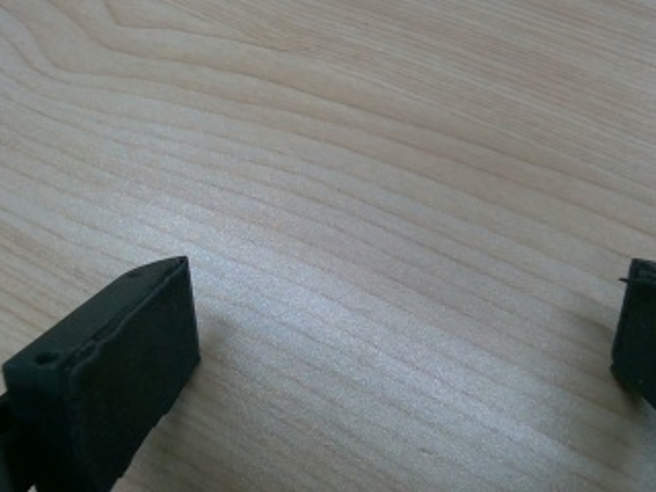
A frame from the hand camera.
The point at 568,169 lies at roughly 115 millimeters from the camera.
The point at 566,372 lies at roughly 94 millimeters from the camera.
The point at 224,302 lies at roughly 108 millimeters from the camera.
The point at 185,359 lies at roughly 87 millimeters from the camera.
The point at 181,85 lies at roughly 140 millimeters from the camera.
